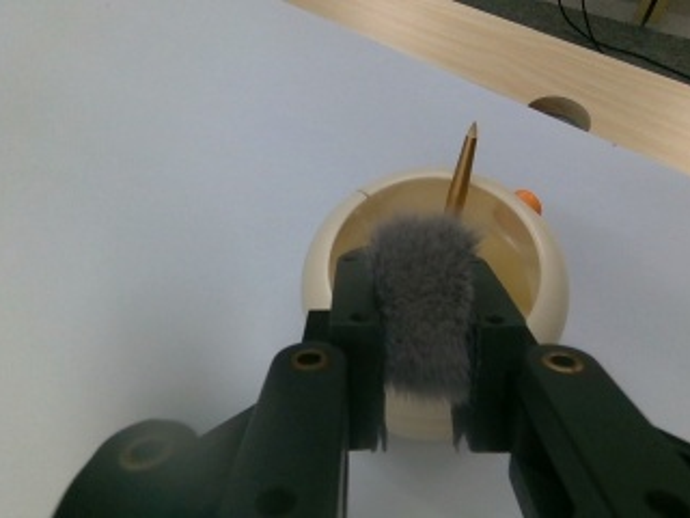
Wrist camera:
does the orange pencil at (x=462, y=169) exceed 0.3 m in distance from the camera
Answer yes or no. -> No.
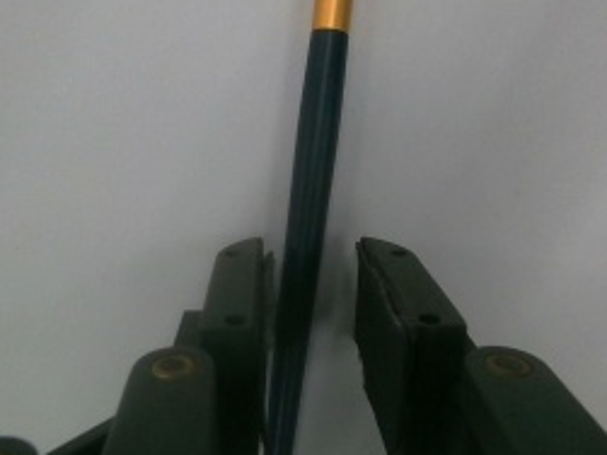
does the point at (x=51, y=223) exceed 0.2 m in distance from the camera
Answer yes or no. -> No.
